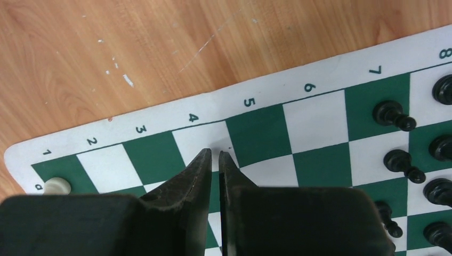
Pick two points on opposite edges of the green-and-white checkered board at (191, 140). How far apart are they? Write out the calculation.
Physical span ≈ 27.3 cm
Opposite edges: (27, 140), (430, 140)
Span in the image = 430 - 27 = 403 px
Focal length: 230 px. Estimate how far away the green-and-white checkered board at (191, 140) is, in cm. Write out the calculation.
Depth = focal length * physical span / span in the image = 230 * 27.3 / 403 = 15.6 cm
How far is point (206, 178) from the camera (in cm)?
12.2
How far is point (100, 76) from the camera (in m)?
0.14
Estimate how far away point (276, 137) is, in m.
0.15
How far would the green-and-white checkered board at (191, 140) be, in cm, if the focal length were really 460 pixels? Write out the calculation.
Depth = focal length * physical span / span in the image = 460 * 27.3 / 403 = 31.2 cm
